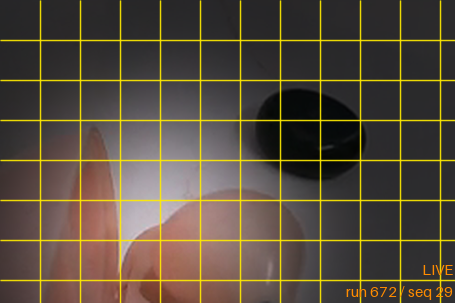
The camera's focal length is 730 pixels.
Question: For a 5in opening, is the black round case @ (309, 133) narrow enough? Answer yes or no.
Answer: yes

